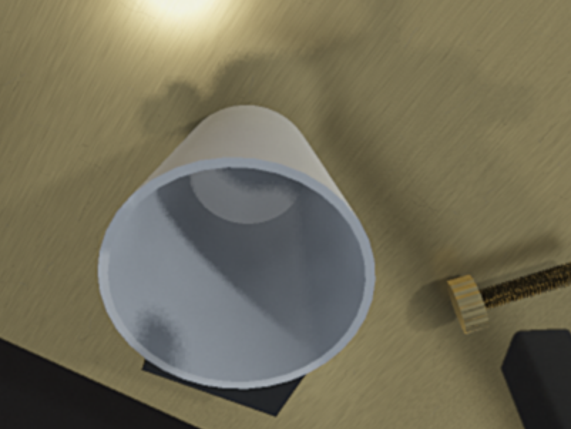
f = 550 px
(1) Is the separation between the spot at pixel (42, 294) and the camera under 0.19 metres?
A) No
B) Yes
Solution: A
(2) Is the separation between the bolt at (509, 291) and the camera under 0.1 metres?
A) Yes
B) No
Solution: B
(3) Is the separation between the cup at (238, 257) and the camera under 0.43 metres?
A) No
B) Yes
Solution: B
(4) Is the separation between the spot at pixel (59, 198) and the camera under 0.2 metres?
A) Yes
B) No
Solution: B
(5) Is the separation between the spot at pixel (524, 258) and the camera under 0.39 metres?
A) No
B) Yes
Solution: B
(6) Is the separation between the spot at pixel (305, 163) and the camera under 0.3 metres?
A) Yes
B) No
Solution: A
(7) Depth to the spot at pixel (351, 136), please.
A) 0.260 metres
B) 0.169 metres
Solution: A
(8) Between the cup at (238, 257) and the spot at pixel (305, 163), how far is it?
A) 0.047 metres
B) 0.089 metres
Solution: B
